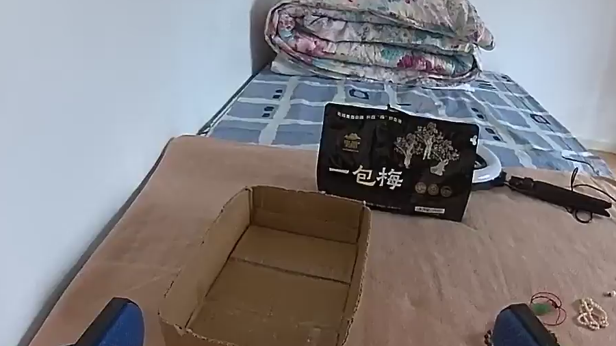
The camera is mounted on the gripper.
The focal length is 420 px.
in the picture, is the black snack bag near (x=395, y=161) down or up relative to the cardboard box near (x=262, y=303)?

up

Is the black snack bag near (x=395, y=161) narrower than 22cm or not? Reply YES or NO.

YES

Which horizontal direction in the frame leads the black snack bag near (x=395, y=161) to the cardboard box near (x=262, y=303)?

left

